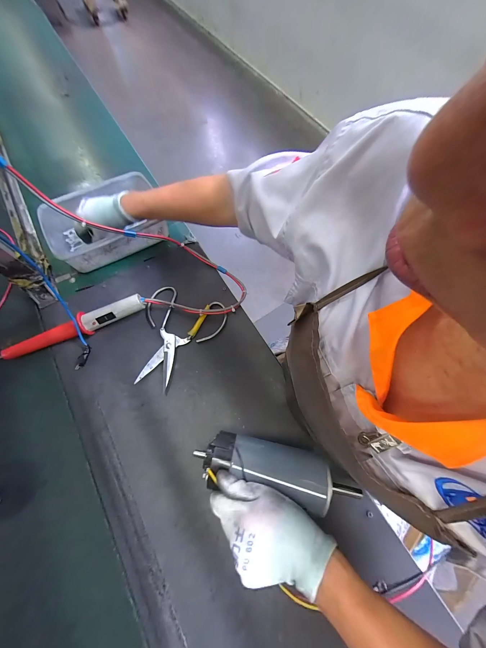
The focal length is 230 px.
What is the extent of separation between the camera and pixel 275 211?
0.883 feet

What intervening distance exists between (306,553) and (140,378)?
12.86 inches

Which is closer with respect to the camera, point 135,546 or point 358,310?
point 358,310

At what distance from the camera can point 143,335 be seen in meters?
0.446

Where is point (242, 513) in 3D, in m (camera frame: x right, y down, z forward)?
(-0.001, 0.205, 0.252)

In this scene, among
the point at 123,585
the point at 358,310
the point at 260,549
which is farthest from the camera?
the point at 123,585

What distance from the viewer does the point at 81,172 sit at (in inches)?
26.66

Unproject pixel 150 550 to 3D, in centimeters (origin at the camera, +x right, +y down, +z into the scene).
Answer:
(-13.0, 31.9, 32.9)

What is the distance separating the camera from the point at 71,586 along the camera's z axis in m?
0.314

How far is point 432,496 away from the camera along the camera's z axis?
17.8cm

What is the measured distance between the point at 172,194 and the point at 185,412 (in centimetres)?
35.7

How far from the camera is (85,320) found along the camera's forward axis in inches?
16.41

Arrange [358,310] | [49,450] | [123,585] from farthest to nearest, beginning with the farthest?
[49,450] → [123,585] → [358,310]

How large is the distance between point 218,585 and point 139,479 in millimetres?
177

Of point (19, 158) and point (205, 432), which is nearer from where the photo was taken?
point (205, 432)

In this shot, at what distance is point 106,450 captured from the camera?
374 millimetres

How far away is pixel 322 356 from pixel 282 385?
184mm

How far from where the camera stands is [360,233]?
0.652 feet

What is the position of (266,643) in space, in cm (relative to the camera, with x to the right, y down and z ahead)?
(3.0, 40.7, 29.8)

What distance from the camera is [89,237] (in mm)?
503

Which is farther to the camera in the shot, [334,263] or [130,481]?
[130,481]

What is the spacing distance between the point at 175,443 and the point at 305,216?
37.5 centimetres

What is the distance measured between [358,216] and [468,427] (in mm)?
168
